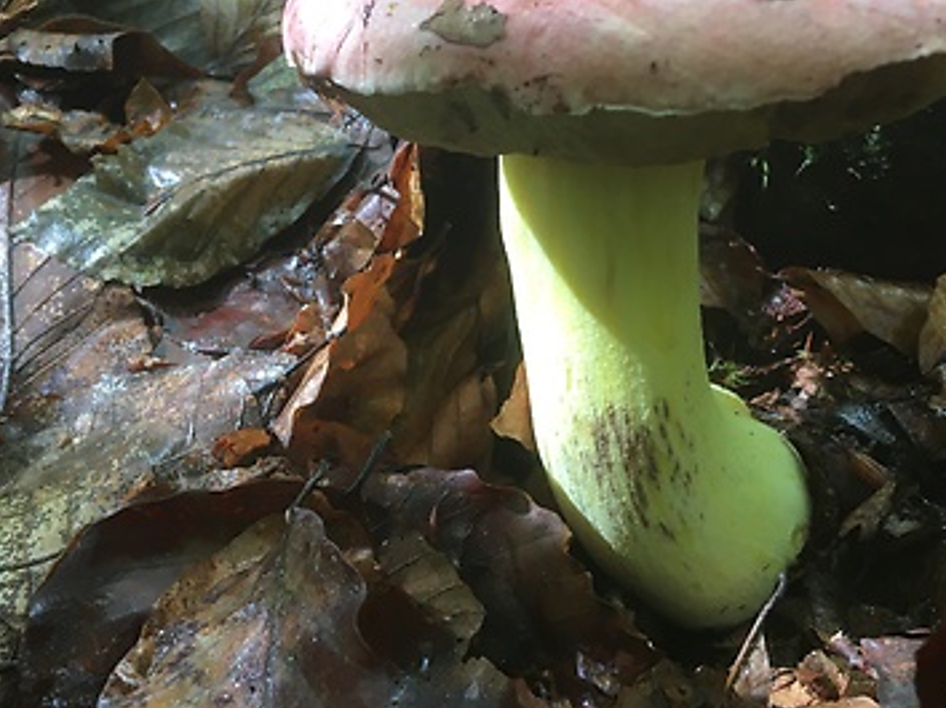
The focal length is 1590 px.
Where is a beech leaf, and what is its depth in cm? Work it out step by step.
Position in the image: (193, 193)
Edge pixels: (46, 249), (346, 134)
Size in pixels = sqrt((346 - 46)**2 + (249 - 134)**2) = 321 px
Actual size ~ 6.7 cm
Depth = focal length * actual size / size in pixels = 1590 * 6.7 / 321 = 33.2 cm
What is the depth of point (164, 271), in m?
0.317
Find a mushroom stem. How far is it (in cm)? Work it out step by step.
Position in the image: (645, 391)
Edge pixels: (559, 161), (730, 621)
Size in pixels = sqrt((730 - 559)**2 + (621 - 161)**2) = 491 px
Actual size ~ 7.9 cm
Depth = focal length * actual size / size in pixels = 1590 * 7.9 / 491 = 25.6 cm
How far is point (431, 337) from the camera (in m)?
0.307
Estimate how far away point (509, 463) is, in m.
0.295
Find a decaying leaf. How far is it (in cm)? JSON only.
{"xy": [33, 527], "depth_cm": 26.0}
